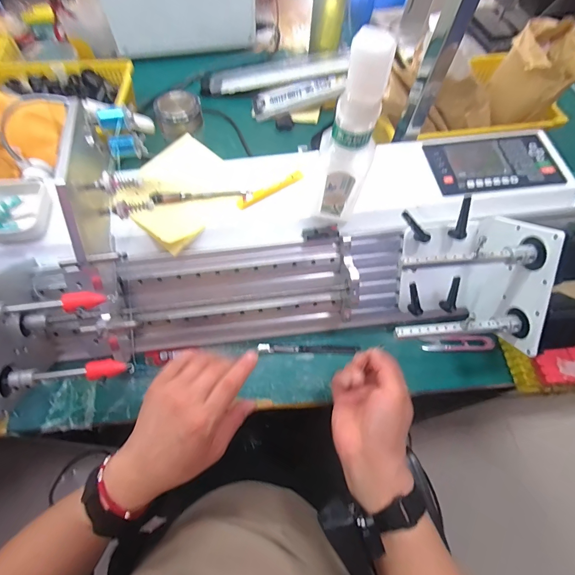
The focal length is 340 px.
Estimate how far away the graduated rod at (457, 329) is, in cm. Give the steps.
Edges: (394, 334), (520, 324)
Physical span across the line of sight ~ 14.3 cm
Span in pixels = sqrt((520 - 394)**2 + (334 - 324)**2) = 126 px
Distance = focal length * physical span / span in pixels = 340 * 14.3 / 126 = 38.6 cm
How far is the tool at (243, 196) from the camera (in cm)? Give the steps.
Edges: (151, 201), (303, 177)
Physical span across the line of sight ~ 21.0 cm
Span in pixels = sqrt((303 - 151)**2 + (201 - 177)**2) = 154 px
Distance = focal length * physical span / span in pixels = 340 * 21.0 / 154 = 46.4 cm
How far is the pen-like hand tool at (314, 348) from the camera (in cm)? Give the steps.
Edges: (256, 348), (358, 350)
Physical span across the line of sight ~ 15.0 cm
Span in pixels = sqrt((358 - 256)**2 + (350 - 348)**2) = 102 px
Distance = focal length * physical span / span in pixels = 340 * 15.0 / 102 = 50.0 cm
